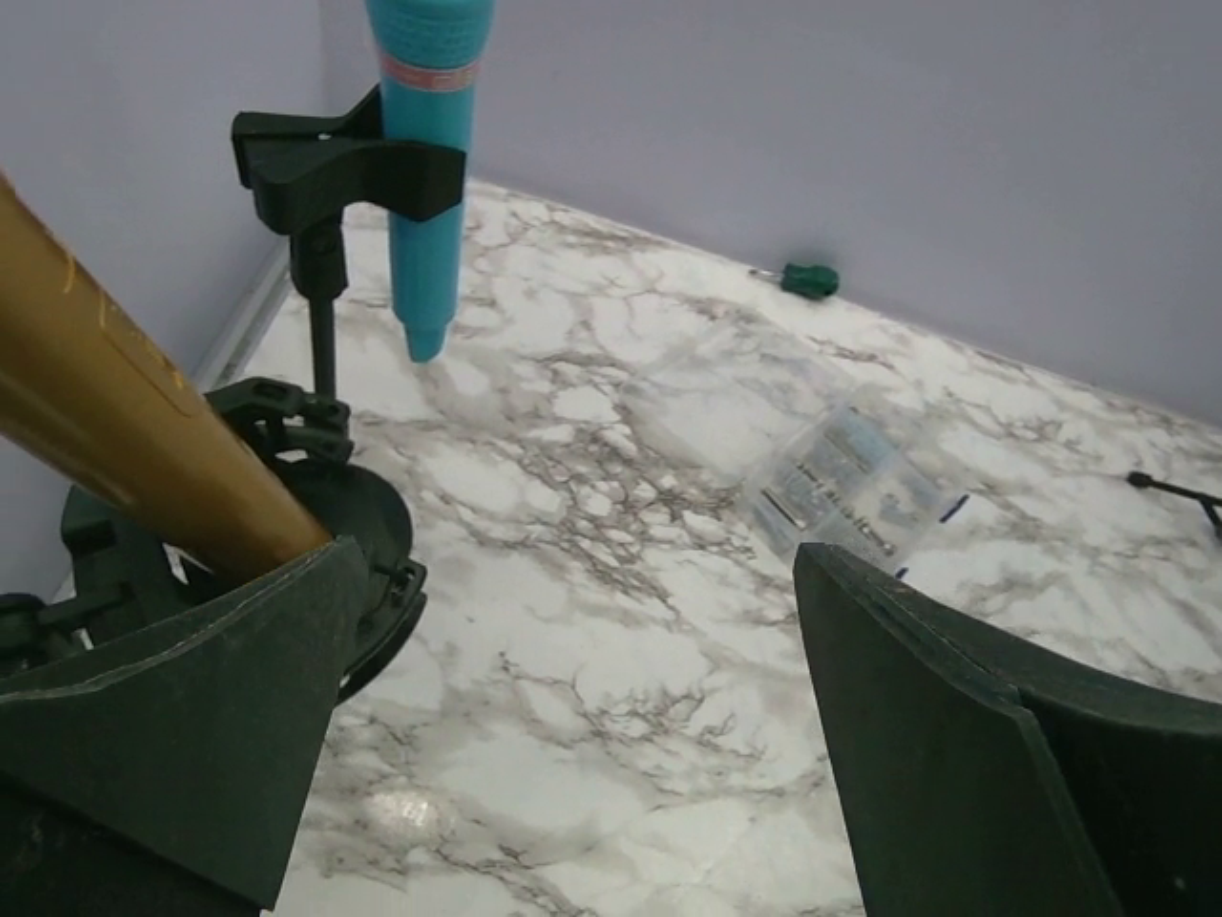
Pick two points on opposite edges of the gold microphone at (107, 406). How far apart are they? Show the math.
True size ~ 3.2 cm
Edges: (46, 462), (164, 356)
Size in the image = sqrt((164 - 46)**2 + (462 - 356)**2) = 159 px
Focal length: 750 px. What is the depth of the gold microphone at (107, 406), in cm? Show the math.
Distance from the camera = focal length * true size / size in the image = 750 * 3.2 / 159 = 15.1 cm
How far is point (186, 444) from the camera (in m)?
0.171
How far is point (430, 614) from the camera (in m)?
0.512
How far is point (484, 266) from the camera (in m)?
0.706
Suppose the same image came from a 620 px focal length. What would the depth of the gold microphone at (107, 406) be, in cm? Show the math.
Distance from the camera = focal length * true size / size in the image = 620 * 3.2 / 159 = 12.5 cm
